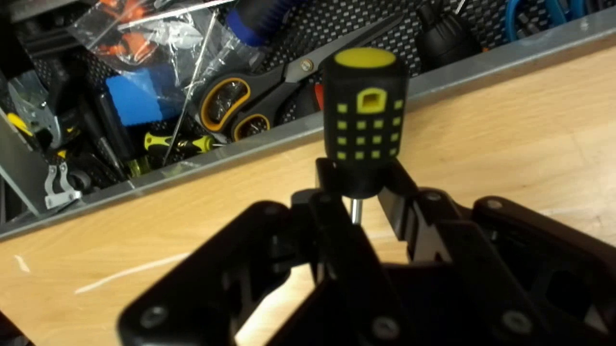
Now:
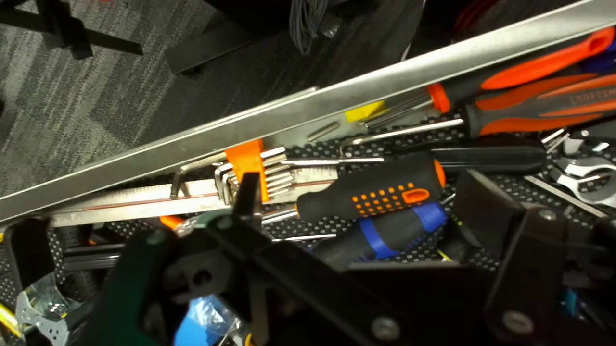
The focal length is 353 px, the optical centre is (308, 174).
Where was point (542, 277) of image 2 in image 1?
on the gripper
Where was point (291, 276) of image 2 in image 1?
on the gripper
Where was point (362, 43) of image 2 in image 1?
out of view
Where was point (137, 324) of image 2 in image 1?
on the gripper
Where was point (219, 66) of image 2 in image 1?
out of view
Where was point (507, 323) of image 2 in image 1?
on the gripper
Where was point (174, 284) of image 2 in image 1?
on the gripper
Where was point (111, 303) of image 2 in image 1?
on the gripper
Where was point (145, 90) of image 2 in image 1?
out of view
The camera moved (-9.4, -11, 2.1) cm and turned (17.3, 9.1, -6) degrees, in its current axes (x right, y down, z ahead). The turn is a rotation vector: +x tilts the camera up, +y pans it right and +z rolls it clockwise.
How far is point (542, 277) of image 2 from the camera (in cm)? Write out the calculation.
In image 1: it moves with the camera, so can't triangulate
Depth by eye ~ 7.7 cm
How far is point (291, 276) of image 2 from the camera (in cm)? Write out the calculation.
In image 1: it moves with the camera, so can't triangulate
Depth by eye ~ 8.0 cm
